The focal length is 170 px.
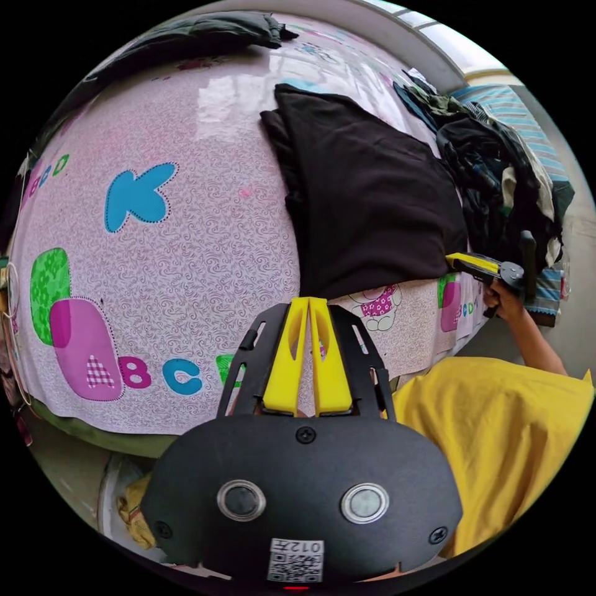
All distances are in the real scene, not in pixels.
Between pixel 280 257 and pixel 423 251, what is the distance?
0.307 meters

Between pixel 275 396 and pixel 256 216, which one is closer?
pixel 275 396

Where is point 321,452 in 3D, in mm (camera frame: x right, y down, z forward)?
(7, 46, 42)

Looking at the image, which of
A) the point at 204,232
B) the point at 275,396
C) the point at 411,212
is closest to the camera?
the point at 275,396

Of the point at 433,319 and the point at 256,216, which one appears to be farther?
the point at 433,319

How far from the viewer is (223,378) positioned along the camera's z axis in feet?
0.673

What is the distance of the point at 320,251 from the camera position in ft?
0.734

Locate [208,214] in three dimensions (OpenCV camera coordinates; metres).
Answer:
(-0.112, -0.108, 0.180)

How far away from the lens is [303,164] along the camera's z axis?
7.31 inches

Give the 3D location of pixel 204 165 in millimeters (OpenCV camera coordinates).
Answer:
(-126, -181, 165)

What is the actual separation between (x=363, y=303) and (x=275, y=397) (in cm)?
25.2

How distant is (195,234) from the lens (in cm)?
17.7

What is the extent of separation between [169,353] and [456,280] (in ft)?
2.314

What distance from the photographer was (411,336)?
0.338 metres

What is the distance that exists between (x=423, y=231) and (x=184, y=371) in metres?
0.486

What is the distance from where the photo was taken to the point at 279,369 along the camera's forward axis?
0.075 m

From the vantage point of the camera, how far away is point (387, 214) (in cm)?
25.8

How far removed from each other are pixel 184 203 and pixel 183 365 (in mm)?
202

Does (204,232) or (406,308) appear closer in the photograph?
(204,232)

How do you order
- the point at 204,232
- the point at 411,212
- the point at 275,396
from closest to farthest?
1. the point at 275,396
2. the point at 204,232
3. the point at 411,212

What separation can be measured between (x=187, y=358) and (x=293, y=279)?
0.171m

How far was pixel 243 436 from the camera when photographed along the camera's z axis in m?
0.045

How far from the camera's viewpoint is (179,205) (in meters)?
0.162
